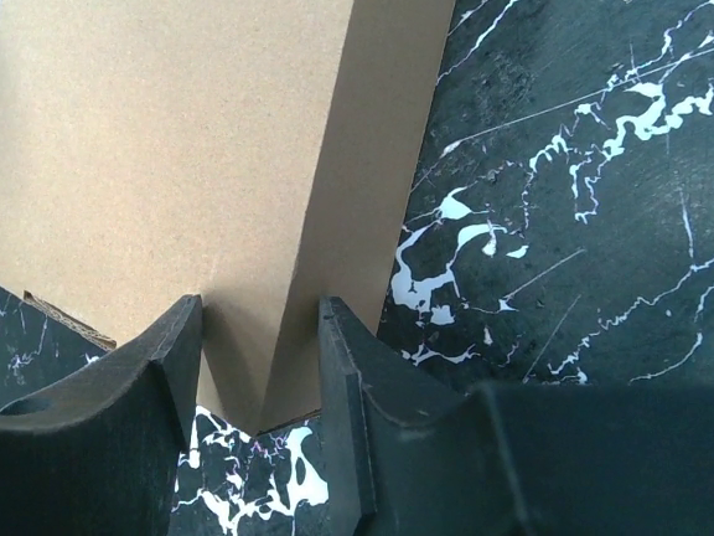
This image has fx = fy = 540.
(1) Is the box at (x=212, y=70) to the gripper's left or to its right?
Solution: My answer: left.
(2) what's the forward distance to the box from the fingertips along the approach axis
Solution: Approximately 2 in.
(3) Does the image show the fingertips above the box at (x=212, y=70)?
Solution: No.
